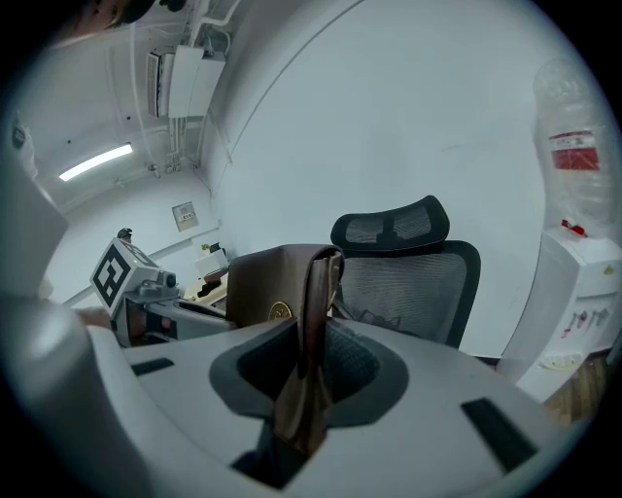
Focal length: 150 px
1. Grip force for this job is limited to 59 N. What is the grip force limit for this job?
The grip force limit is 59 N.
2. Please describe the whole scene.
A gripper holds up a brown, leather-like item with a round gold emblem in front of a black mesh office chair. A white water dispenser with a large clear bottle stands on the right, and a device with a black-and-white square marker is on the left. A lit strip light and pipes can be seen on the ceiling.
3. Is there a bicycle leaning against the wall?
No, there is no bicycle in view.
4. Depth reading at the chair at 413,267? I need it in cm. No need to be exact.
41 cm
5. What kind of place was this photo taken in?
It was taken indoors, in a room with plain white walls.
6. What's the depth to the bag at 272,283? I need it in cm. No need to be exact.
12 cm
